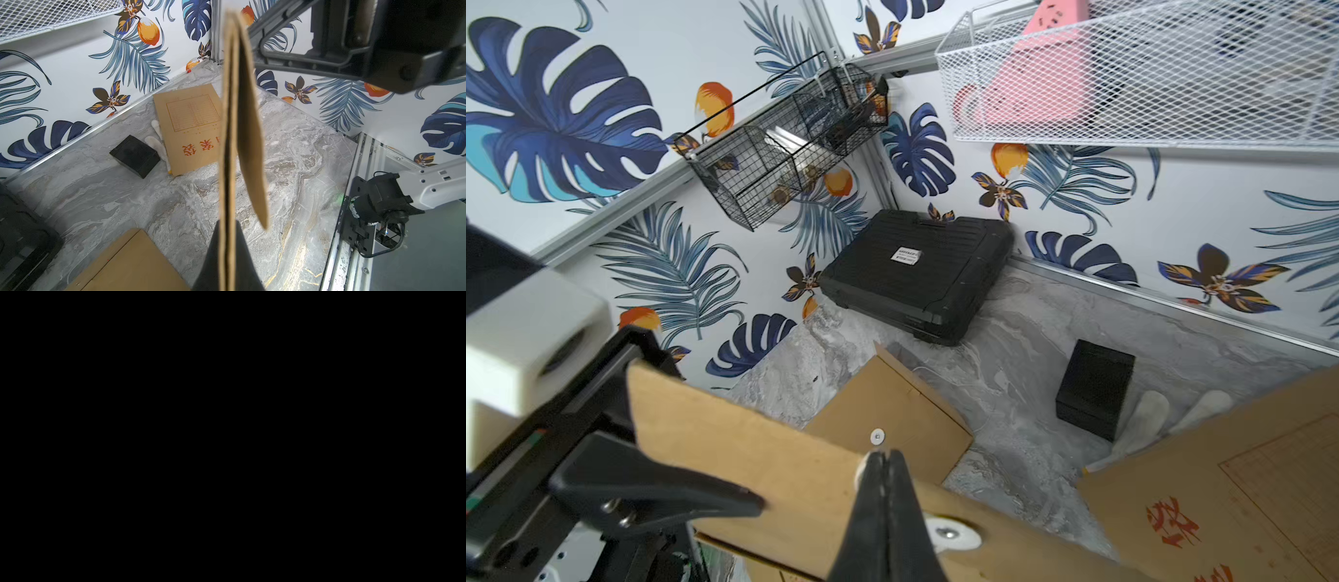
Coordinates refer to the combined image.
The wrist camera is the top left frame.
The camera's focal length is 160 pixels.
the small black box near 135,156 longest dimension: 107 mm
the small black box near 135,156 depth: 430 mm
